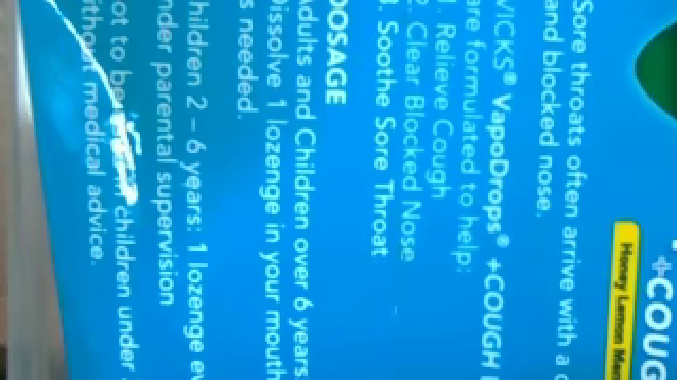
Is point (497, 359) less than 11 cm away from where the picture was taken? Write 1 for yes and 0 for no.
1
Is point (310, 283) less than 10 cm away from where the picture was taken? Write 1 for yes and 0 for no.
1
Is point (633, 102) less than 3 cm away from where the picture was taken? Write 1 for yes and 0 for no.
0
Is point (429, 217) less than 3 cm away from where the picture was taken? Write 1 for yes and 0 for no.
0
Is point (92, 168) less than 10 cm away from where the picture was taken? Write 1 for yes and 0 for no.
1
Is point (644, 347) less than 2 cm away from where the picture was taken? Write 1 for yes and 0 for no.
0
